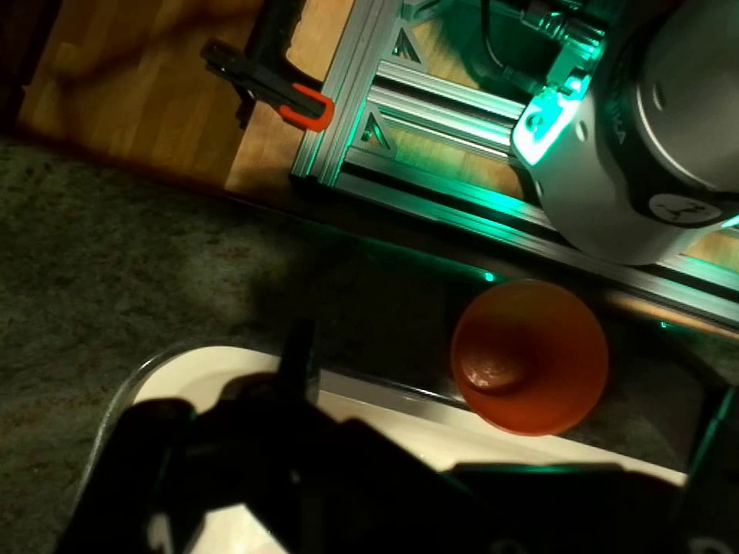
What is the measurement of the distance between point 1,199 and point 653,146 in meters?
0.402

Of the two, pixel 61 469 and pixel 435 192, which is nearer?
pixel 61 469

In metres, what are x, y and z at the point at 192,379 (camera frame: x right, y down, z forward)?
(-0.116, 0.067, 0.368)

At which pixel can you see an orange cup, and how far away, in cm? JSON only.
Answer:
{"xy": [531, 357], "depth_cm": 35.5}

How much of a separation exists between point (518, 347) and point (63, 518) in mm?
304

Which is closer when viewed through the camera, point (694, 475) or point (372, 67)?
point (694, 475)

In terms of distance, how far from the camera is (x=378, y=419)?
37.4cm

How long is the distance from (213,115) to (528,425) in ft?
3.927

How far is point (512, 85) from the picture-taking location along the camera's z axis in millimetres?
456

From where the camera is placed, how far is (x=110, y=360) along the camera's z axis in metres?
0.361

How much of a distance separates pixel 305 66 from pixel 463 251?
0.209 meters

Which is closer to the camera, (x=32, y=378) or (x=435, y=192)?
(x=32, y=378)

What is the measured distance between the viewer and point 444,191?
1.425ft

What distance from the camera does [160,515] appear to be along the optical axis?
0.083 m

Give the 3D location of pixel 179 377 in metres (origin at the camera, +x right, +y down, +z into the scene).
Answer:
(-0.123, 0.065, 0.366)

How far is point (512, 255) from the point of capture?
0.438 metres

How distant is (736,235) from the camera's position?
1.477ft

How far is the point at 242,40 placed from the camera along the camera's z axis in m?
1.324
